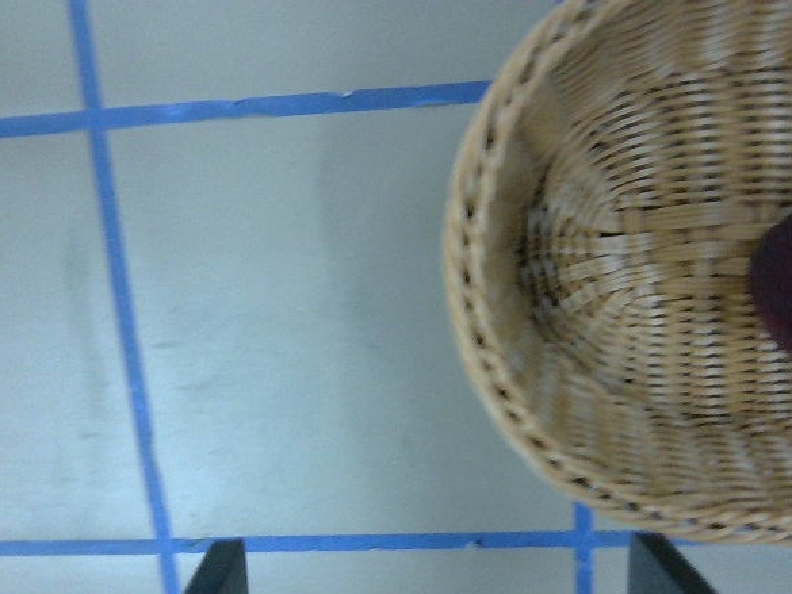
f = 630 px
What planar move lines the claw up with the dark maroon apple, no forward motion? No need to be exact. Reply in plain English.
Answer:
To line the gripper up with the dark maroon apple, it should move 16 centimeters right and 7 centimeters up.
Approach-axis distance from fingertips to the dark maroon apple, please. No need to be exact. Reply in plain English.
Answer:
Only counting the approach direction, the dark maroon apple is forward of the fingertip plane by 12 centimeters.
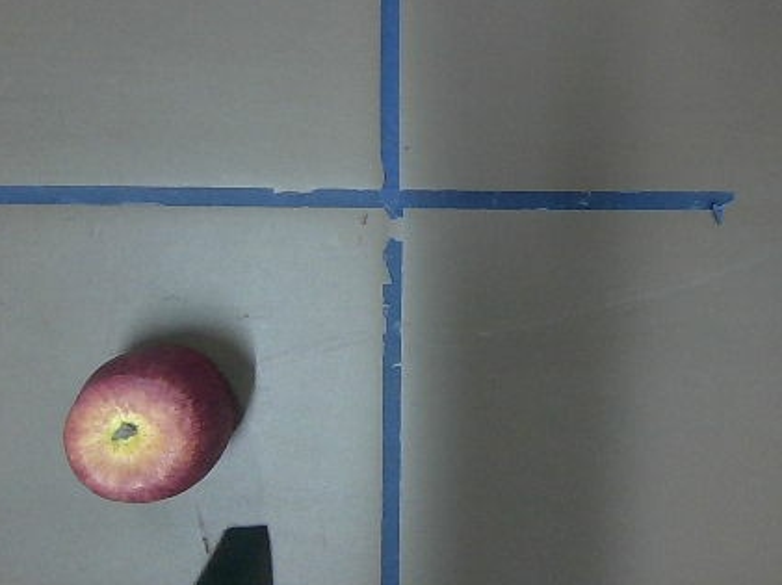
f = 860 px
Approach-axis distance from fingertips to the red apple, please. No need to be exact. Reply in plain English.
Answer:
Only counting the approach direction, the red apple is forward of the fingertip plane by 25 centimeters.
